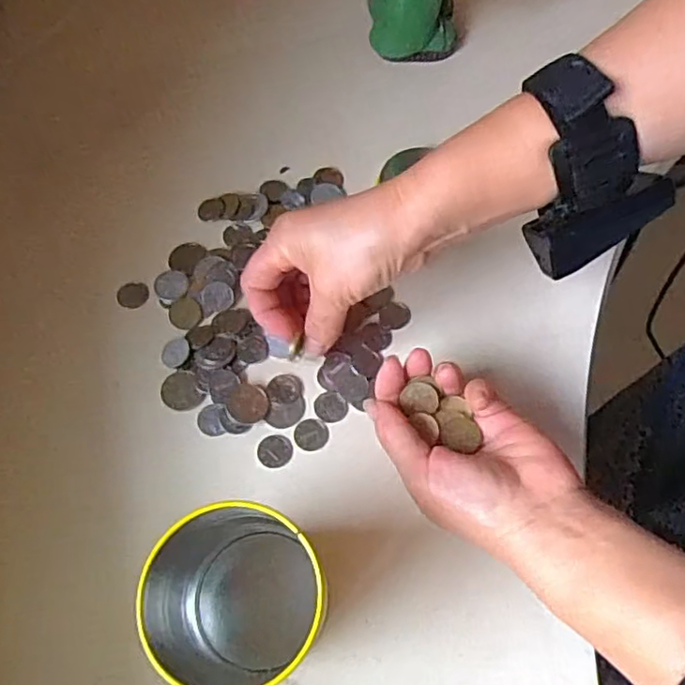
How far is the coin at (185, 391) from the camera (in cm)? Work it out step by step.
Edge pixels: (170, 374), (191, 409)
Physical span ≈ 2.4 cm
Span in the image = sqrt((191 - 170)^2 + (409 - 374)^2) = 41 px
Focal length ≈ 610 px
Depth = focal length * physical span / span in the image = 610 * 2.4 / 41 = 35.7 cm
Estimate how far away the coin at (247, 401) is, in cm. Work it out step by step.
Edge pixels: (225, 404), (269, 404)
Physical span ≈ 2.6 cm
Span in the image = 269 - 225 = 44 px
Depth = focal length * physical span / span in the image = 610 * 2.6 / 44 = 36.0 cm
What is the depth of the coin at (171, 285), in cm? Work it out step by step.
Edge pixels: (153, 285), (189, 285)
Physical span ≈ 2.2 cm
Span in the image = 189 - 153 = 36 px
Depth = focal length * physical span / span in the image = 610 * 2.2 / 36 = 37.3 cm
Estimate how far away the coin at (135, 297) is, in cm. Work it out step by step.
Edge pixels: (116, 295), (149, 295)
Physical span ≈ 2.1 cm
Span in the image = 149 - 116 = 33 px
Depth = focal length * physical span / span in the image = 610 * 2.1 / 33 = 38.8 cm
